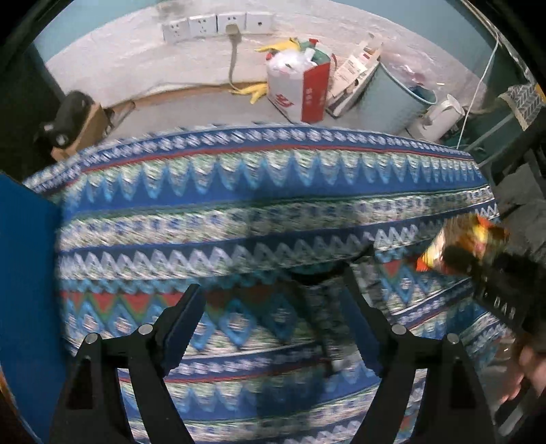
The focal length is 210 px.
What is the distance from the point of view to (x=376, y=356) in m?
0.062

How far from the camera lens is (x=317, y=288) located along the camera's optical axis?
15.6 cm

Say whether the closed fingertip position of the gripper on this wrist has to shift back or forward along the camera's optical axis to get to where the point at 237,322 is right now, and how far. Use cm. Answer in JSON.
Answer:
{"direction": "forward", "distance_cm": 3.3}

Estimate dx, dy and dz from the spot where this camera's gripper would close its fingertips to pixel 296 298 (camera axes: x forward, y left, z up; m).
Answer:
(0.047, -0.022, -0.025)

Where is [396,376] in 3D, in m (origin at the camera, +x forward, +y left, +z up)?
(0.046, -0.040, -0.047)

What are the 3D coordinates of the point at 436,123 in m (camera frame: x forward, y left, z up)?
(0.630, -0.746, 0.483)

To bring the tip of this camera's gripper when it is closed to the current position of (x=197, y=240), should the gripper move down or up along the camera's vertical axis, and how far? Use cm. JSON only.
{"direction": "up", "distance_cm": 2.6}

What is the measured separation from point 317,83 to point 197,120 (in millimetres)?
413

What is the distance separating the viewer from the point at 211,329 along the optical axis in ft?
0.519

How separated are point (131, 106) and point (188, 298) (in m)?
0.905

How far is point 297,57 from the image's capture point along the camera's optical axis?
40.1 cm

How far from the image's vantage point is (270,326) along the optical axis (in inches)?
6.62

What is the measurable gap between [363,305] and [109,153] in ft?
0.818

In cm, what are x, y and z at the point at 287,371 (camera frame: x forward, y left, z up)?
(15.9, -1.4, -12.8)

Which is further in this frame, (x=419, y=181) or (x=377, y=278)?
(x=419, y=181)

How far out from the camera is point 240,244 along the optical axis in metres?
0.177

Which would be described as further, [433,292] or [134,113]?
[134,113]

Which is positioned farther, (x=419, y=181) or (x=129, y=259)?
(x=419, y=181)

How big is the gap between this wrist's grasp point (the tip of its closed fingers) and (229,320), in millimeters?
64

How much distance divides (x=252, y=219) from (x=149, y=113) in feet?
2.479

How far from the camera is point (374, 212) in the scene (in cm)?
20.0

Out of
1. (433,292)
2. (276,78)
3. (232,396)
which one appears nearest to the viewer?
(232,396)

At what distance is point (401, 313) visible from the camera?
0.186m

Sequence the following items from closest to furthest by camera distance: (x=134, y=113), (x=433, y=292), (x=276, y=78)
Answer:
(x=433, y=292) < (x=276, y=78) < (x=134, y=113)

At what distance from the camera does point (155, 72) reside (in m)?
0.495

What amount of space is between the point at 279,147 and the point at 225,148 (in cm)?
5.0

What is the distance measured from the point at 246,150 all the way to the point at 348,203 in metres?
0.111
